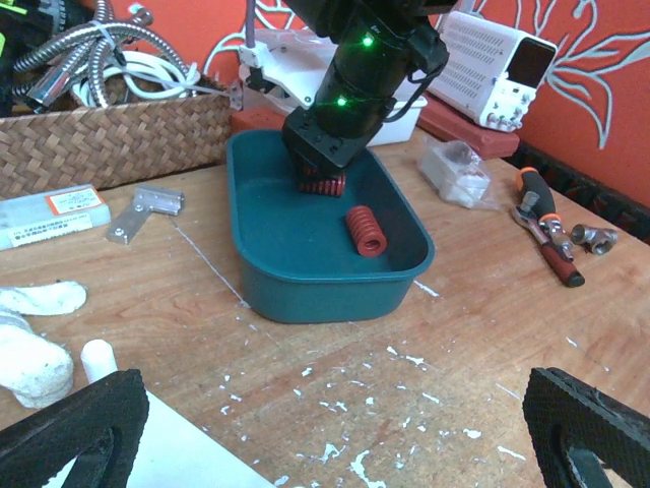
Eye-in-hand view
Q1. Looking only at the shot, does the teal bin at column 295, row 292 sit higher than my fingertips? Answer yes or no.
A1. Yes.

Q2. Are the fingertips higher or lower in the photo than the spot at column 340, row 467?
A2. Higher.

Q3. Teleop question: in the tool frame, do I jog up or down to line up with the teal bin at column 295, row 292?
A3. Down.

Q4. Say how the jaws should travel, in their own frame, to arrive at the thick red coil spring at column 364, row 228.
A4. Right by 0.028 m, down by 0.081 m, forward by 0.296 m.

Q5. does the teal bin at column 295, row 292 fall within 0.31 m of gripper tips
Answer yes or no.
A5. Yes.

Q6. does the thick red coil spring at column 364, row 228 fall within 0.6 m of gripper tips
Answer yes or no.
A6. Yes.

